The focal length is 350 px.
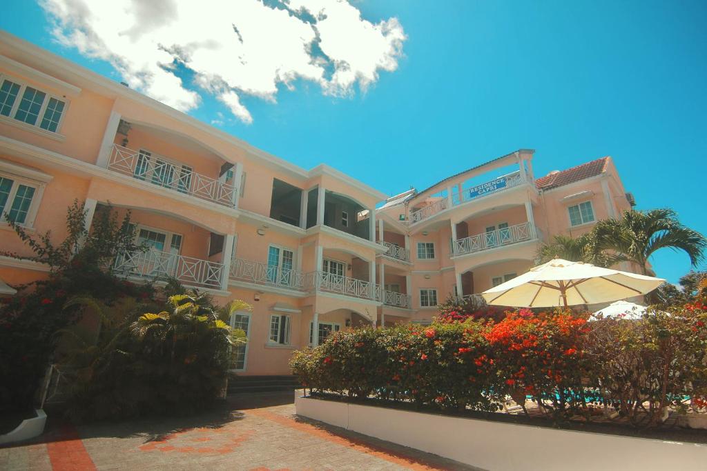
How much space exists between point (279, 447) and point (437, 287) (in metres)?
18.6

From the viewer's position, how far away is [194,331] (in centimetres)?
854

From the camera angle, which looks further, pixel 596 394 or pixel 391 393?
pixel 391 393

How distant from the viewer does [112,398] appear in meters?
7.36

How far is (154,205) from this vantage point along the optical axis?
1252 centimetres

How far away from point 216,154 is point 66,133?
510 cm

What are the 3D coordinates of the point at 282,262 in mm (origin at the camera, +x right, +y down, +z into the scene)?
(-3479, 1311, 17078)

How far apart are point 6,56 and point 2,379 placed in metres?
9.74

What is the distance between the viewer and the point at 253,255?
1603cm

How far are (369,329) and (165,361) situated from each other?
4971 mm

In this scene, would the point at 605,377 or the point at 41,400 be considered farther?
the point at 41,400

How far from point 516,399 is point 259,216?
511 inches

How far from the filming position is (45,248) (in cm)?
989

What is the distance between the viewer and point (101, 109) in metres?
12.5

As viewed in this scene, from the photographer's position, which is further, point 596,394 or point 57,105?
point 57,105

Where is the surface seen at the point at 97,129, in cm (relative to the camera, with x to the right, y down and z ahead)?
(-896, -372, 1229)

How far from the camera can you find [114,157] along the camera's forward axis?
12555mm

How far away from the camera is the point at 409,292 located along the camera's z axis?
2308 cm

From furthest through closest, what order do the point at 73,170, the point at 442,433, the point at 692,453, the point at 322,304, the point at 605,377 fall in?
1. the point at 322,304
2. the point at 73,170
3. the point at 442,433
4. the point at 605,377
5. the point at 692,453

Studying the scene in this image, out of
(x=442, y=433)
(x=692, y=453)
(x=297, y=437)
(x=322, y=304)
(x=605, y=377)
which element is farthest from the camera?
(x=322, y=304)

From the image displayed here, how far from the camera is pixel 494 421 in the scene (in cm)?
516

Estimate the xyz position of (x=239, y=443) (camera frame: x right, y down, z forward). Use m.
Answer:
(-2.03, 3.70, 6.25)

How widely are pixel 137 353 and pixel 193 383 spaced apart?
57.0 inches
